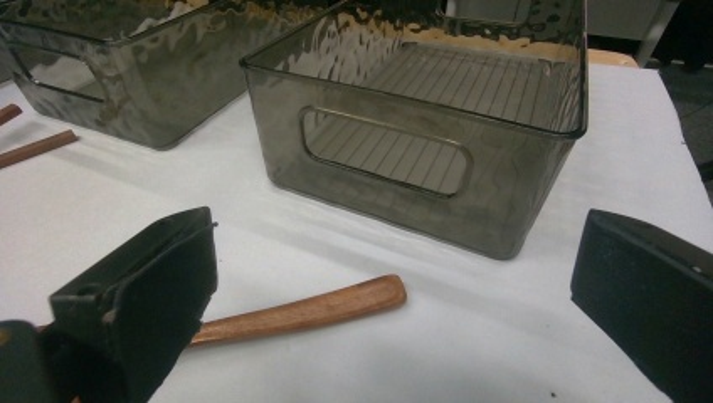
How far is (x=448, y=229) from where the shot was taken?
0.18 meters

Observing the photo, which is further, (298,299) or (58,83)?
(58,83)

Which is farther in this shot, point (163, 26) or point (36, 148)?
point (36, 148)

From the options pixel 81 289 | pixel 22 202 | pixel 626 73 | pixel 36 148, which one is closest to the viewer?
pixel 81 289

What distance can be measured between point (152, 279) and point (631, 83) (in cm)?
39.7

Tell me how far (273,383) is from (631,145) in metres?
0.28

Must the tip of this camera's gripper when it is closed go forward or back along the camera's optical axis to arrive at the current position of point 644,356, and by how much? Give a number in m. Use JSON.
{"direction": "back", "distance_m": 0.044}

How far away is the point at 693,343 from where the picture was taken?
6.0 centimetres

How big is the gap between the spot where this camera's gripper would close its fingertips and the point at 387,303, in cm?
6.2

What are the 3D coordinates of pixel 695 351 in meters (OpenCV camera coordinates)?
(0.057, 0.025, 0.061)

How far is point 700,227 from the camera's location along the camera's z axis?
0.649 ft

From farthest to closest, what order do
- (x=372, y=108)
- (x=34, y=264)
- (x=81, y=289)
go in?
1. (x=34, y=264)
2. (x=372, y=108)
3. (x=81, y=289)

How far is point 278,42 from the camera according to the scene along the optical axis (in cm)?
20.1

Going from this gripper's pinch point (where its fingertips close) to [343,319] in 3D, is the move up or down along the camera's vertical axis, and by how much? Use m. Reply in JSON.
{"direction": "down", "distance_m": 0.046}

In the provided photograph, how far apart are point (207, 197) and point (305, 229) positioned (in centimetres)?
6.8

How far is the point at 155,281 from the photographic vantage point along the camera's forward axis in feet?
0.20

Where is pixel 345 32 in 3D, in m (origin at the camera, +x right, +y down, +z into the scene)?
(-0.007, -0.123, 0.267)

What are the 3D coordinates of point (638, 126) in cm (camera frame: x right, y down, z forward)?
(21.0, -5.5, 27.0)

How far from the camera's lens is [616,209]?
0.21 metres

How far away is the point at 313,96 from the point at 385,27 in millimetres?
207

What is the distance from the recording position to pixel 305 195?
219 millimetres

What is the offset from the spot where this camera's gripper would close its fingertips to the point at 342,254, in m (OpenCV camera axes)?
(-0.016, 0.021, 0.077)

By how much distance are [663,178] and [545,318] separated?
0.14 meters

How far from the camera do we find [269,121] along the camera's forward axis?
7.52 inches

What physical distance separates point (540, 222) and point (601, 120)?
13.4 centimetres

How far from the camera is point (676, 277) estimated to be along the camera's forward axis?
62 millimetres

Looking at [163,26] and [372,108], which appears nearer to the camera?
[372,108]
